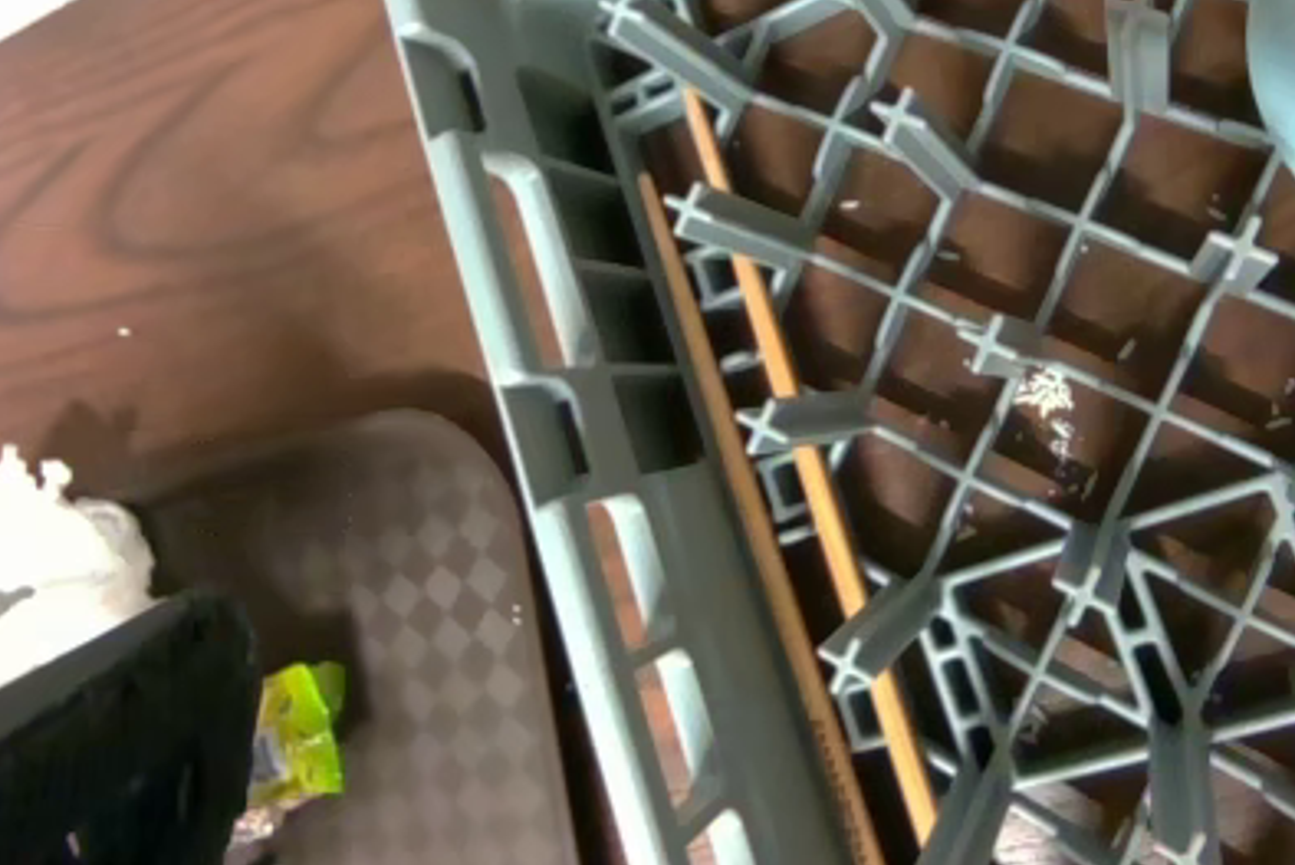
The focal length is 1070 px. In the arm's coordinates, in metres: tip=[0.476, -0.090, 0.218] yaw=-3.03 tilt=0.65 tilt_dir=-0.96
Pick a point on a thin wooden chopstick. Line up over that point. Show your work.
Thin wooden chopstick: at (908, 761)
Where the gripper would land: (1027, 504)
Error right in the picture ≈ -0.033 m
Error up in the picture ≈ -0.070 m
Picture right, in the arm's axes = (cos(yaw), sin(yaw)) = (cos(-3.03), sin(-3.03)) = (-0.994, -0.111)
Picture up, in the arm's axes = (-sin(yaw), cos(yaw)) = (0.111, -0.994)
Move = error right × picture right + error up × picture up = -0.033 × (-0.994, -0.111) + (-0.070) × (0.111, -0.994) = (0.025, 0.073) m
New position = tip + move = (0.476, -0.090) + (0.025, 0.073) = (0.501, -0.017) m
Distance to move = √(0.025² + 0.073²) = 0.077 m
Lined up before the move (within 0.02 m)? 0.077 ≥ 0.02, so no
